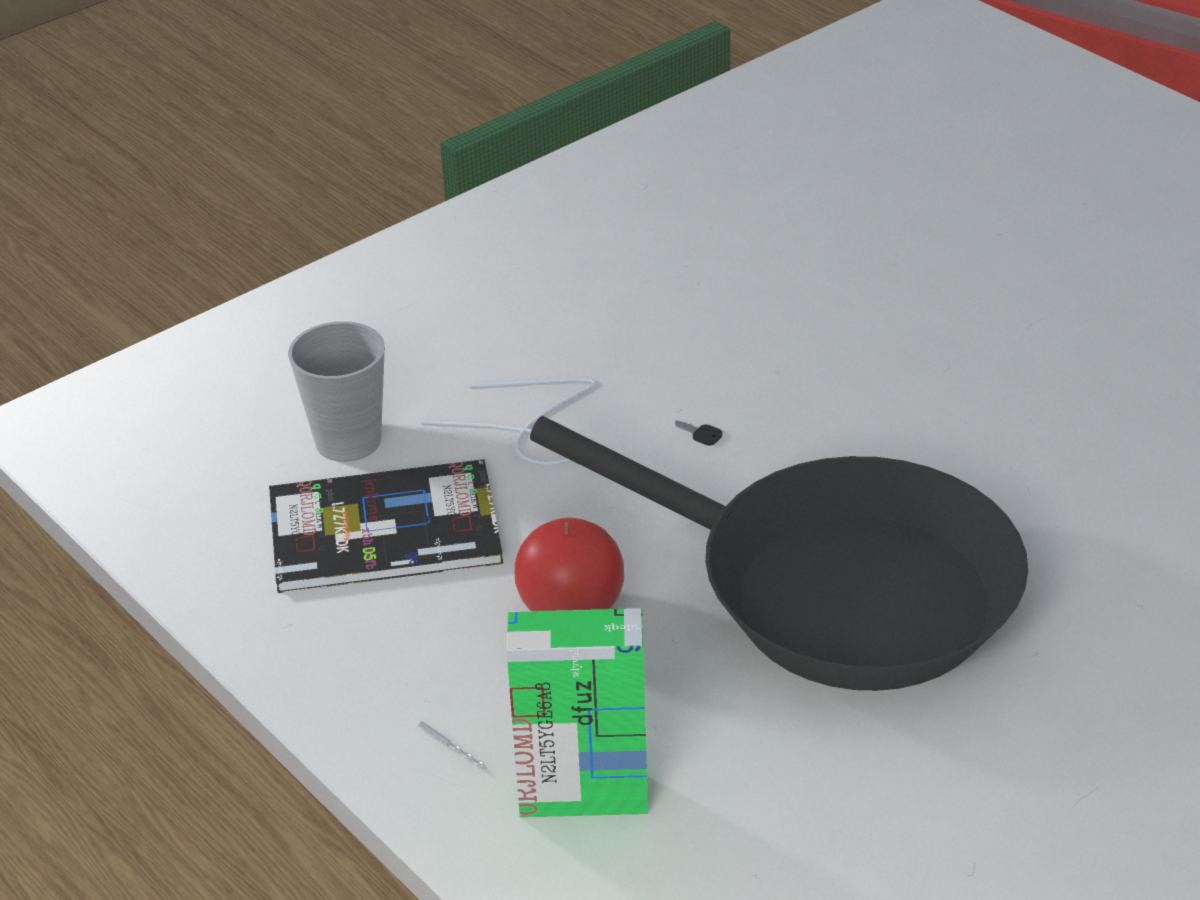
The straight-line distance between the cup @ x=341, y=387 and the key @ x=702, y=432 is 0.30 metres.
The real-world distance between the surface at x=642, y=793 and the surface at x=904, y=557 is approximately 0.33 metres.
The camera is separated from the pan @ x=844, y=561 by 1.75 metres.
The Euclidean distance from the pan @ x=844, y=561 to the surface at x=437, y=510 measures 0.33 metres.
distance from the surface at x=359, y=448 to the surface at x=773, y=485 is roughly 0.35 metres
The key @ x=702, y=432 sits 1.89 metres from the camera.
